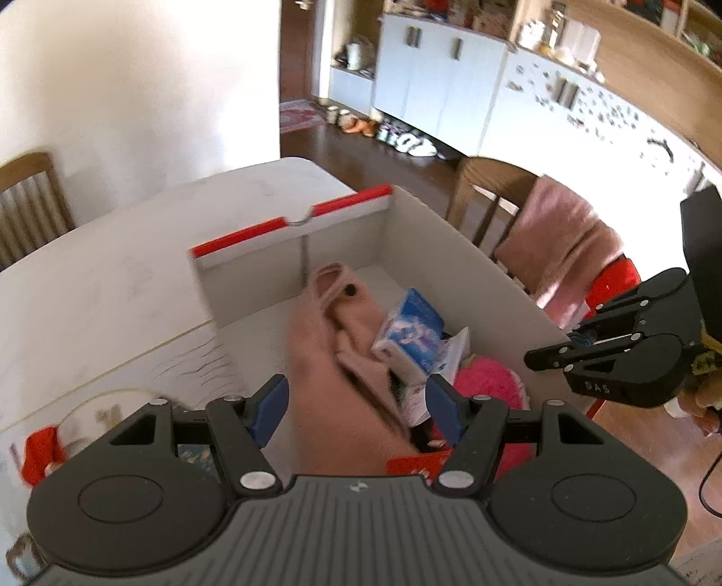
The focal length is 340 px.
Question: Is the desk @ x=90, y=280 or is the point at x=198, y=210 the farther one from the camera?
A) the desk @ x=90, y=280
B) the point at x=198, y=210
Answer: B

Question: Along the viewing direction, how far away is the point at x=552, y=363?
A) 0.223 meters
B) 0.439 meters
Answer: A

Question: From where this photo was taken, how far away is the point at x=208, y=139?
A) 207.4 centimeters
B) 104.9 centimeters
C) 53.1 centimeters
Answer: B

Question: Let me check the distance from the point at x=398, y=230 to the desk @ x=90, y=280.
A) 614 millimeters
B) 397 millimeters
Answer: B

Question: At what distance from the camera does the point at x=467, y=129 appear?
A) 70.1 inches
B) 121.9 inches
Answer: A

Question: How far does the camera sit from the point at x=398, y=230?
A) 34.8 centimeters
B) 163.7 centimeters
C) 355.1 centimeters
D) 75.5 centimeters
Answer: A

